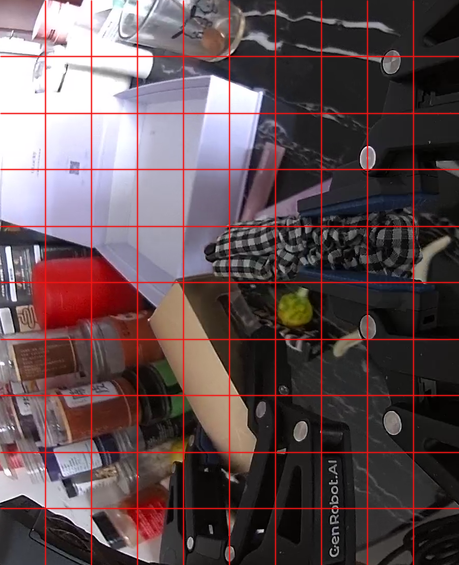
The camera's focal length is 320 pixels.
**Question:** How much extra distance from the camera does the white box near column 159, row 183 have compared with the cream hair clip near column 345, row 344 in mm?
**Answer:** ~169 millimeters

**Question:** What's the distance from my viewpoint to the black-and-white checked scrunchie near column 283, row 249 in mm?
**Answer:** ~124 millimeters

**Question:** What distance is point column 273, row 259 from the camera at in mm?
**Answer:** ~131 millimeters

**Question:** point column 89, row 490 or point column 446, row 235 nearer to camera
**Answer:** point column 446, row 235

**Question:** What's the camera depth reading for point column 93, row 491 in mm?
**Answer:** ~349 millimeters

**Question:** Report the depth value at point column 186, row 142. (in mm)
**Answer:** ~333 millimeters

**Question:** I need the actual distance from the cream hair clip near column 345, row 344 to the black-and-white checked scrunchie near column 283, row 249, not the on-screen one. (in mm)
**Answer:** ~122 millimeters

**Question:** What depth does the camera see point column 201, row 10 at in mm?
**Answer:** ~204 millimeters

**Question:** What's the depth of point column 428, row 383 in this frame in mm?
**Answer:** ~65 millimeters

